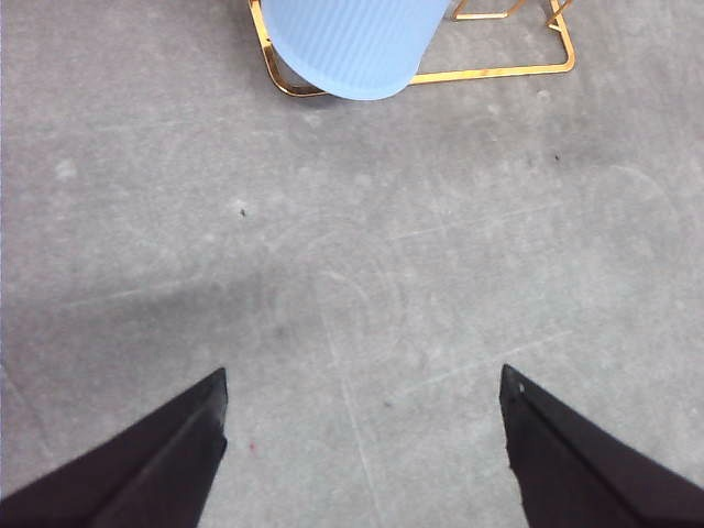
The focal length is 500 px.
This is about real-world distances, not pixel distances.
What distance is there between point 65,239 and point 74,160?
39 mm

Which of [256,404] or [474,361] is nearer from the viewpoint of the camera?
[256,404]

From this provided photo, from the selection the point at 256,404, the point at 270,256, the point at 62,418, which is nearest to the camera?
the point at 62,418

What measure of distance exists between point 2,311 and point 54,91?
0.106 m

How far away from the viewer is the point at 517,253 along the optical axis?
0.312 meters

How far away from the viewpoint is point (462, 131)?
0.321 meters

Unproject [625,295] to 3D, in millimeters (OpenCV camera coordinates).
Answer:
(173, 21, 335)

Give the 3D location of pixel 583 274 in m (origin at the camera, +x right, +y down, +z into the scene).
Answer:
(0.142, 0.007, 0.327)

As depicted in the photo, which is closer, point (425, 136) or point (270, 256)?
point (270, 256)

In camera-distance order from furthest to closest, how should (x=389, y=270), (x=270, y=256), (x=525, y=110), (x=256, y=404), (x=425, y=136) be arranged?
(x=525, y=110)
(x=425, y=136)
(x=389, y=270)
(x=270, y=256)
(x=256, y=404)

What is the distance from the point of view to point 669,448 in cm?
31.6

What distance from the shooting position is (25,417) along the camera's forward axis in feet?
0.660

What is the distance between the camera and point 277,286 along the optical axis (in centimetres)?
25.2

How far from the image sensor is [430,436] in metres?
0.261

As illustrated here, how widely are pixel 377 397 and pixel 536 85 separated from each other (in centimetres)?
24.7

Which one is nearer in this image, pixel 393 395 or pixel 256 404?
pixel 256 404

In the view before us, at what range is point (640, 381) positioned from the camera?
32.1 cm

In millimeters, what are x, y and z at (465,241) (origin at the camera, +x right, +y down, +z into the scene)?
(60, -13, 301)

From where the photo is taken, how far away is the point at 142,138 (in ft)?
0.811

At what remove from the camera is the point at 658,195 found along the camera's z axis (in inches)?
14.62

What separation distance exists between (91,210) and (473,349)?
0.680ft

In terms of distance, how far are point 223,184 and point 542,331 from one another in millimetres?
203

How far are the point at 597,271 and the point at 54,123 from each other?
322 millimetres
